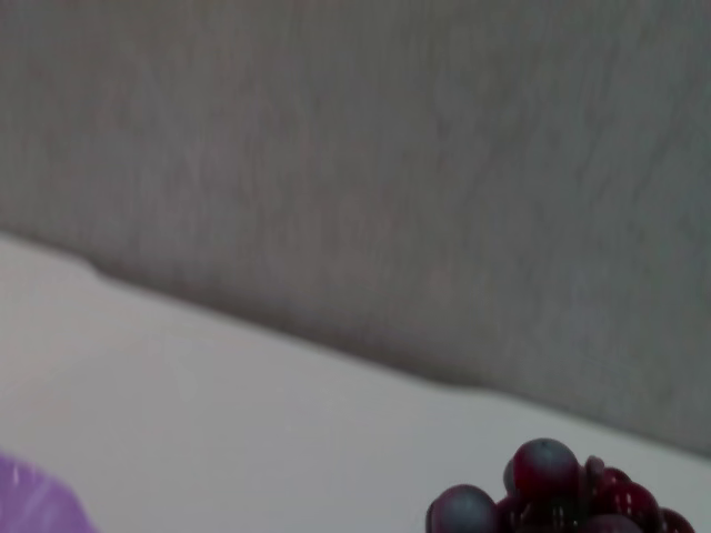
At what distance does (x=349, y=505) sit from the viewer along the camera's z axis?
40.1 centimetres

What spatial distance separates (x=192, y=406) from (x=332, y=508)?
0.13 meters

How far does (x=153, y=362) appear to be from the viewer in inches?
20.41

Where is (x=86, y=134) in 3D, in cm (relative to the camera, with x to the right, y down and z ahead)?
(-26.2, -12.6, 64.2)

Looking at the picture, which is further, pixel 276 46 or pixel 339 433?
pixel 276 46

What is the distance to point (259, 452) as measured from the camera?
43.4 cm

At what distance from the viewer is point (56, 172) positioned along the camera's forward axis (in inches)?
26.17

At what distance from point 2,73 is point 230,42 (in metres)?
0.25

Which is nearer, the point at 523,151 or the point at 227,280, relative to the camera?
the point at 523,151

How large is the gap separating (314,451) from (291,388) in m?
0.08

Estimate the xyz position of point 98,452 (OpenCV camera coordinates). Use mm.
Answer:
(-156, 109, 400)

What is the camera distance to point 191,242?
63.6 cm

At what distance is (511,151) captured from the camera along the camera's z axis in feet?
1.67

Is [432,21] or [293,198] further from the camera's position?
[293,198]

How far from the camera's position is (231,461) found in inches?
16.49

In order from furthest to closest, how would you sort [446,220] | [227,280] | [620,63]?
1. [227,280]
2. [446,220]
3. [620,63]

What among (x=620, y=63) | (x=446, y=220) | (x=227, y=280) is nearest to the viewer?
(x=620, y=63)

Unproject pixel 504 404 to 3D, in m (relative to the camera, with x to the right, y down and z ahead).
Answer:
(0.113, 0.109, 0.537)

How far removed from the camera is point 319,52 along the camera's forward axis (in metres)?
0.54

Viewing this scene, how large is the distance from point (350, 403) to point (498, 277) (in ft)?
0.51

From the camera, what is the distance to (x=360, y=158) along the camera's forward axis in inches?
21.84

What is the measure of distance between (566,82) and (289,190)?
24.1 cm

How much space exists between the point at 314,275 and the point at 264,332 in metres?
0.07
